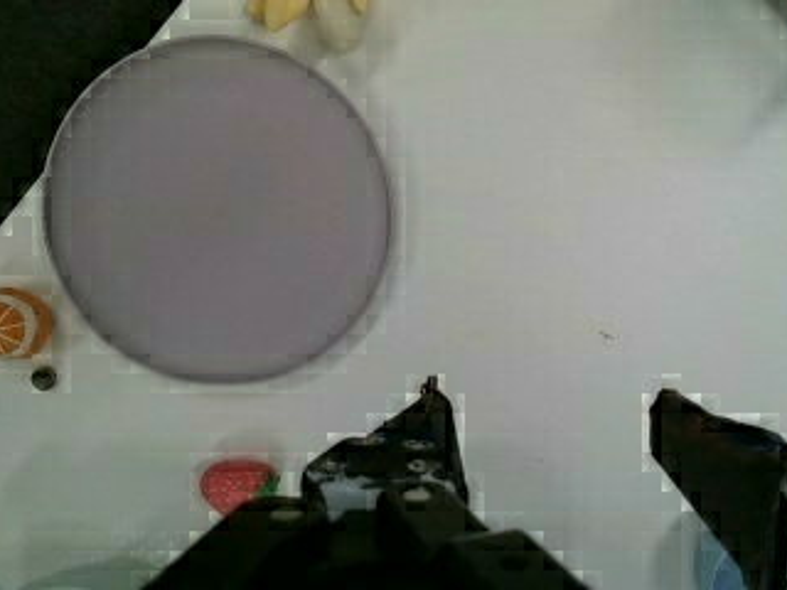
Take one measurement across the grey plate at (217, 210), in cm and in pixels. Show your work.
Physical size ≈ 21.7 cm
Edge pixels: (218, 38), (218, 382)
Apparent size = 382 − 38 = 344 px
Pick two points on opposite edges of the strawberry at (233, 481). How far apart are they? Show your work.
Physical size ≈ 4.8 cm
Edge pixels: (203, 494), (274, 465)
Apparent size = √((274 − 203)² + (494 − 465)²) = 77 px
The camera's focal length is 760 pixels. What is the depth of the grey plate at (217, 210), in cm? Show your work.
Depth = focal length × physical size / apparent size = 760 × 21.7 / 344 = 47.9 cm
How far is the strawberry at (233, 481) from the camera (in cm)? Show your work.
Depth = focal length × physical size / apparent size = 760 × 4.8 / 77 = 47.4 cm
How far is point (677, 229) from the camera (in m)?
0.520
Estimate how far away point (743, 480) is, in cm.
13.5
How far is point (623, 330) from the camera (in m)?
0.517
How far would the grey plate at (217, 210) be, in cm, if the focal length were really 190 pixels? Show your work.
Depth = focal length × physical size / apparent size = 190 × 21.7 / 344 = 12.0 cm
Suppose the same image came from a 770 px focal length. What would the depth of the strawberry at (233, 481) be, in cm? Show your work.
Depth = focal length × physical size / apparent size = 770 × 4.8 / 77 = 48.0 cm
